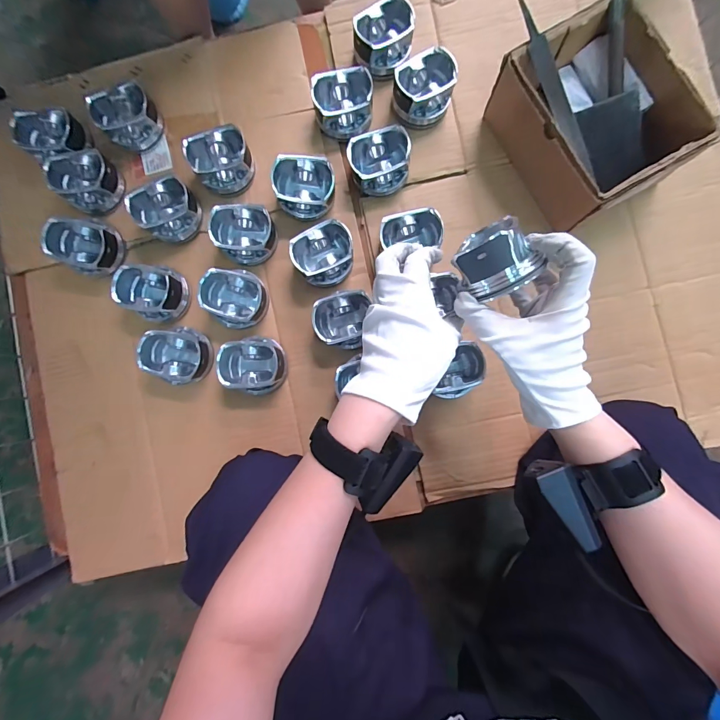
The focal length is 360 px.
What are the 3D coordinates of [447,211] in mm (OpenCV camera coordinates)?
(117, -198, 483)

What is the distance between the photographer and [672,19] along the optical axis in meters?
0.478

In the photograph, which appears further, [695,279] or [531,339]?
[695,279]

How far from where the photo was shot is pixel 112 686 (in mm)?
659

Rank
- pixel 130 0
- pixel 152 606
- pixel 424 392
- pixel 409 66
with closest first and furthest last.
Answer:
1. pixel 424 392
2. pixel 409 66
3. pixel 152 606
4. pixel 130 0

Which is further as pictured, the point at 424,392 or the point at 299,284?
the point at 299,284

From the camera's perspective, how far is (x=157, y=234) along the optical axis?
1.552 feet

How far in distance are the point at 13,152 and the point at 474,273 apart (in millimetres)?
685

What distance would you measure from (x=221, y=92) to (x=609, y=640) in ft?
2.476

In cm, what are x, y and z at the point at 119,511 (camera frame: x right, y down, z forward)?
(-31.3, 19.8, 47.4)

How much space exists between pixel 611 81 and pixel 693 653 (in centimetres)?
56.4

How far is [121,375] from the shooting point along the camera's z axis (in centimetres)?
50.3

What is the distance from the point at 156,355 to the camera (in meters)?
0.474

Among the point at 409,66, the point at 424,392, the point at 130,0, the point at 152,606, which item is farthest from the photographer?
the point at 130,0

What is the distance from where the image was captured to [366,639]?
33.7 cm

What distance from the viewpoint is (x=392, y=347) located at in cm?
28.8

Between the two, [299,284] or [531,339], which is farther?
[299,284]

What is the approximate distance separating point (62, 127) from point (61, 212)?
0.156 metres

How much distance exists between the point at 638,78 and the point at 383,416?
489 millimetres

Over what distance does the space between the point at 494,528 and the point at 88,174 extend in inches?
32.08

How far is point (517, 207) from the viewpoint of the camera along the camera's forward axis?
475mm

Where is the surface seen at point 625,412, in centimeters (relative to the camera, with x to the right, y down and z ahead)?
(28.6, 5.7, 39.3)

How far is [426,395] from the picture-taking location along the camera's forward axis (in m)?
0.290
